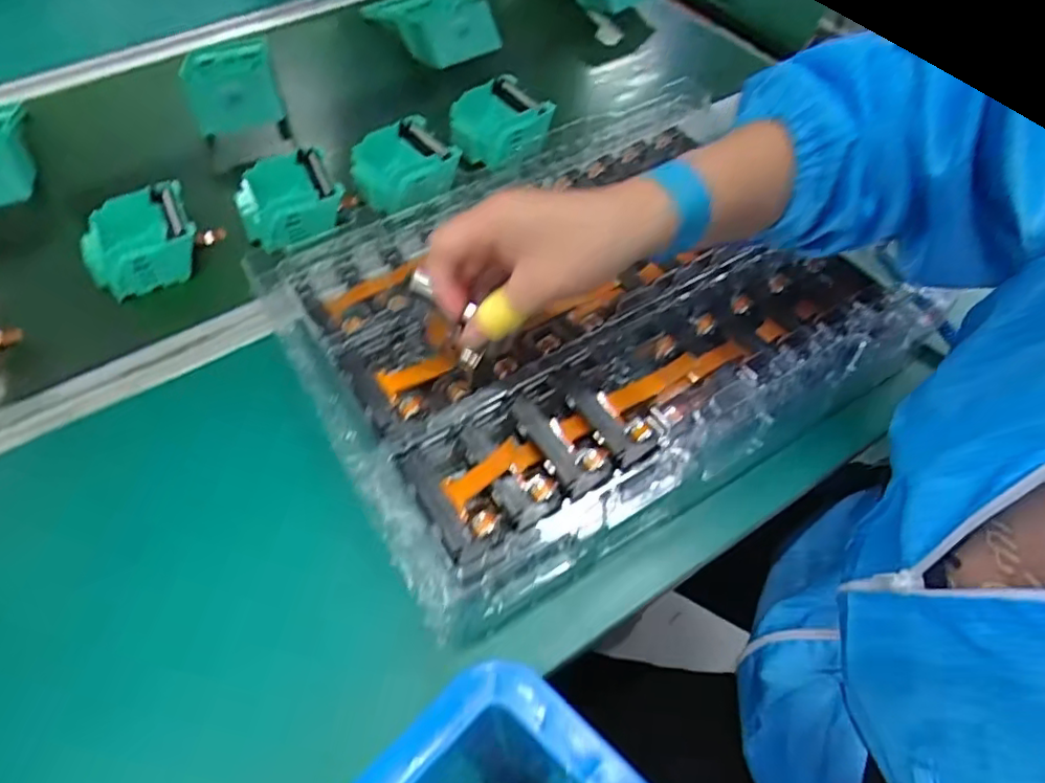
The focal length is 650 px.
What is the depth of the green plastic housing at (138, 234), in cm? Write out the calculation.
Edge pixels: (82, 261), (195, 224)
Physical size ≈ 9.4 cm
Size in pixels = sqrt((195 - 82)^2 + (261 - 224)^2) = 119 px
Depth = focal length * physical size / size in pixels = 650 * 9.4 / 119 = 51.3 cm
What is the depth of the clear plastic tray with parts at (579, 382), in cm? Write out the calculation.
Edge pixels: (429, 623), (944, 298)
Physical size ≈ 41.5 cm
Size in pixels = sqrt((944 - 429)^2 + (623 - 298)^2) = 609 px
Depth = focal length * physical size / size in pixels = 650 * 41.5 / 609 = 44.3 cm
